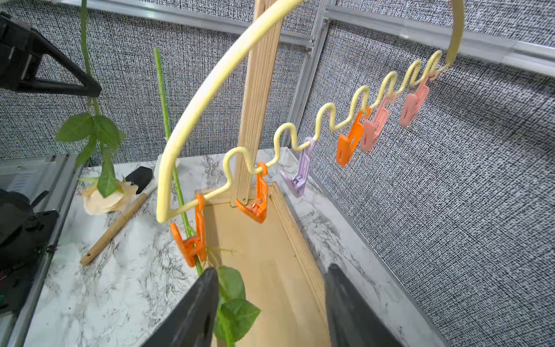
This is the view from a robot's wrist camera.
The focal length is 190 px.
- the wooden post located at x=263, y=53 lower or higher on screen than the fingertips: higher
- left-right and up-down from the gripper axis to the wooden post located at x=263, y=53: left by 1.6 cm, up by 10.4 cm
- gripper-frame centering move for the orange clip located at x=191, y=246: left by 7.3 cm, down by 5.0 cm
